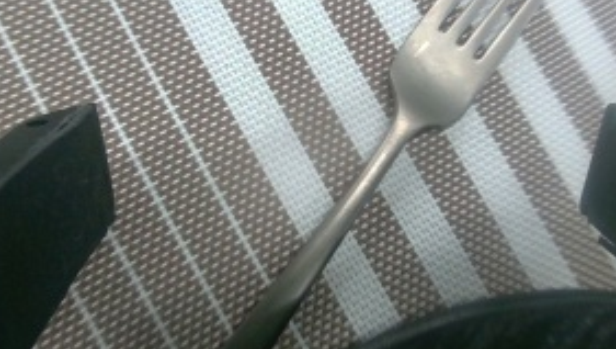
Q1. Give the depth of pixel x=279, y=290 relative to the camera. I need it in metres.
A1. 0.11 m

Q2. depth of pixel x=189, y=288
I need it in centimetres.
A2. 11 cm

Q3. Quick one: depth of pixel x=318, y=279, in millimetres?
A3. 111 mm

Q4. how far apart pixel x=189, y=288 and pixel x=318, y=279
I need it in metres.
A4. 0.03 m

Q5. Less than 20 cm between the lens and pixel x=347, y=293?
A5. yep

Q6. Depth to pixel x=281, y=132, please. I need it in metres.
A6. 0.11 m

